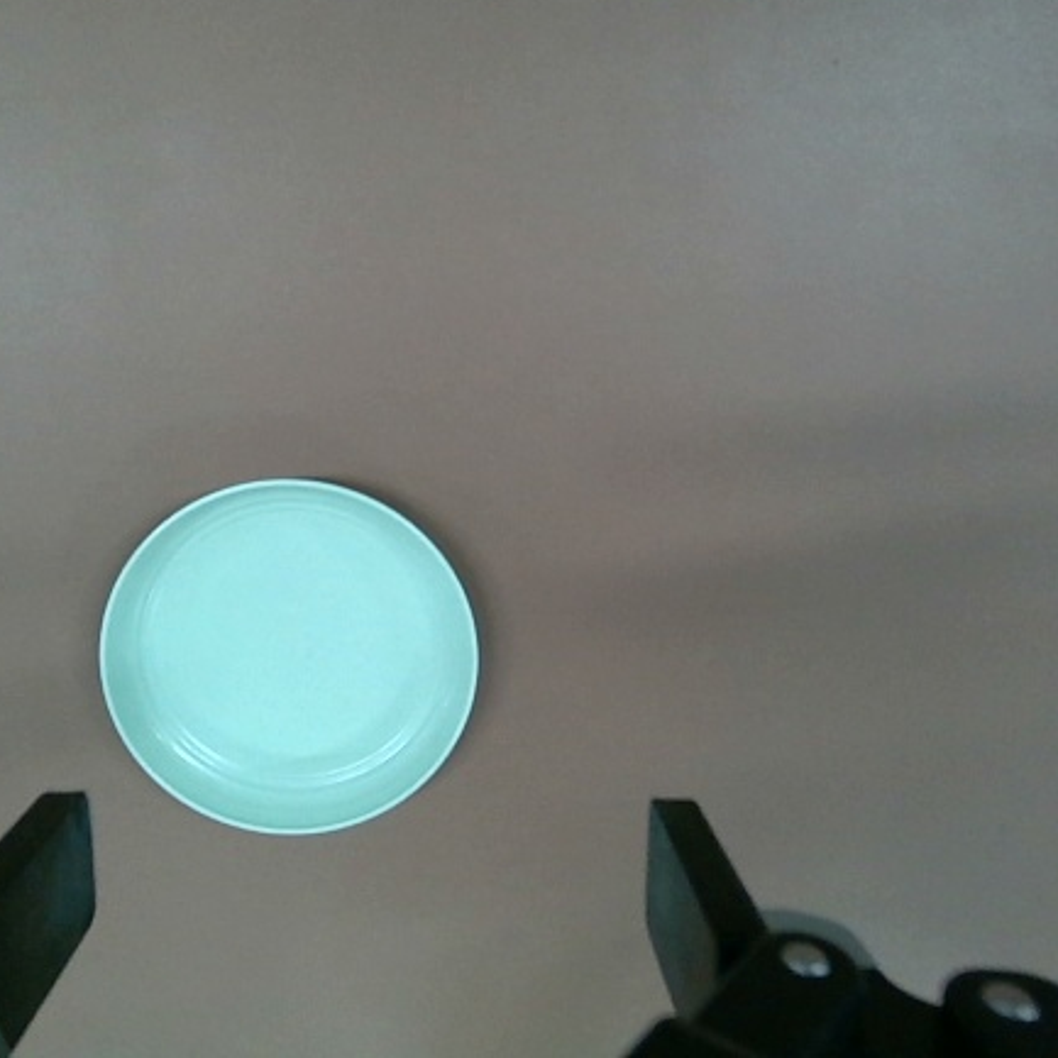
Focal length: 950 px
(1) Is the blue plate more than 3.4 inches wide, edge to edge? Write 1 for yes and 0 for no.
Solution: 1
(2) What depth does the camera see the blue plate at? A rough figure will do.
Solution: ~20 inches.
